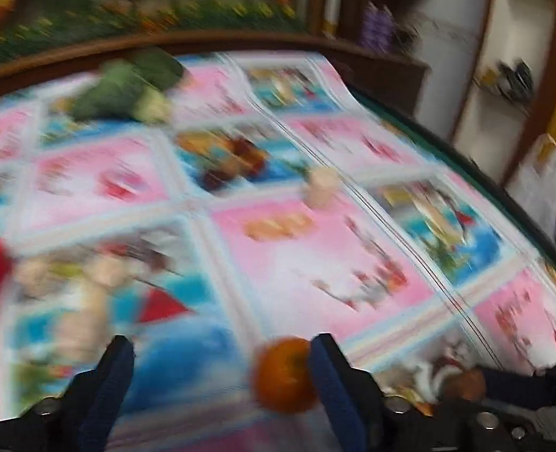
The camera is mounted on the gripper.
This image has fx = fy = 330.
**Question:** Which is closer to where the photo was taken from, point [368, 201] or point [195, 220]?
**Answer:** That would be point [195, 220].

**Question:** Give me the range from the camera to point [60, 122]. Measure in inches.
**Answer:** About 14.3 inches from the camera.

**Question:** What is the distance between the camera and point [16, 320]? Measure in inches.
**Answer:** Close to 6.1 inches.

**Question:** Tell me whether point [63, 160] is closer to the camera than point [480, 305].
**Answer:** no

**Question:** Depth estimate for point [390, 37], please. Measure in inches.
**Answer:** Point [390, 37] sits about 52.9 inches away.

**Question:** Compute the norm of the vector from point [60, 122] to point [390, 37]. Measure in inches.
**Answer:** ~58.6 inches

